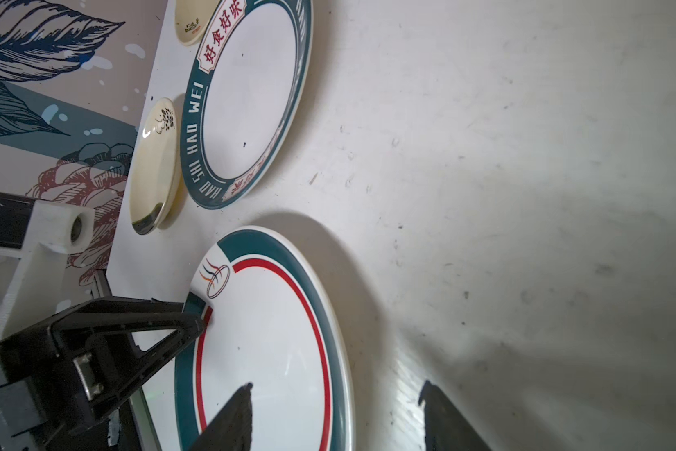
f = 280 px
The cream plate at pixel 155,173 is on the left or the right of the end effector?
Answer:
left
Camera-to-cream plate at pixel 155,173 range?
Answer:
356 millimetres
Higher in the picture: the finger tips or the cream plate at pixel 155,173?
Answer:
the cream plate at pixel 155,173
